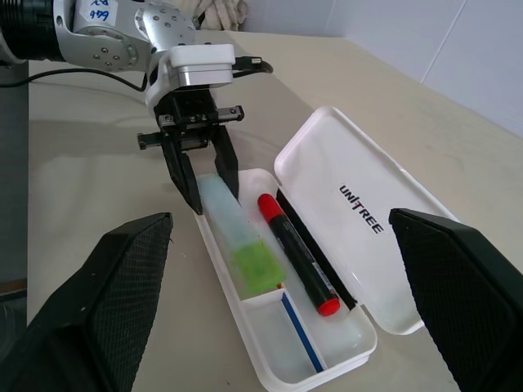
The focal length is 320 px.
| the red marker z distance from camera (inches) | 10 |
